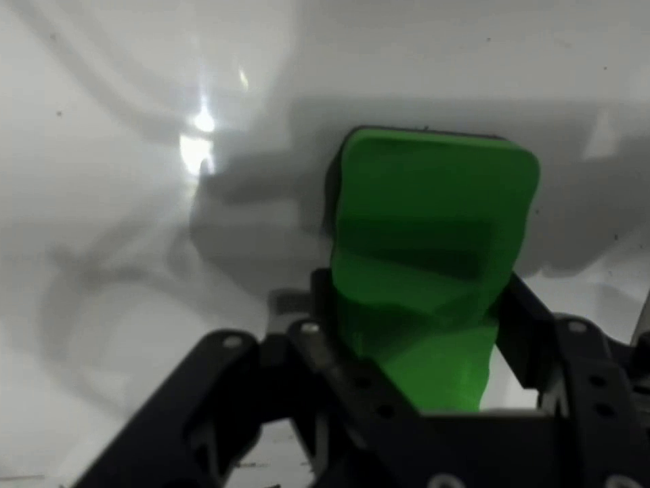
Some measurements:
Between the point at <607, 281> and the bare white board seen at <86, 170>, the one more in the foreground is the bare white board seen at <86, 170>.
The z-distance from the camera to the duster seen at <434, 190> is 0.140 m.
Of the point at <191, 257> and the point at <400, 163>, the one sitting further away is the point at <191, 257>.
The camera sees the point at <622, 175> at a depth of 0.170 m.
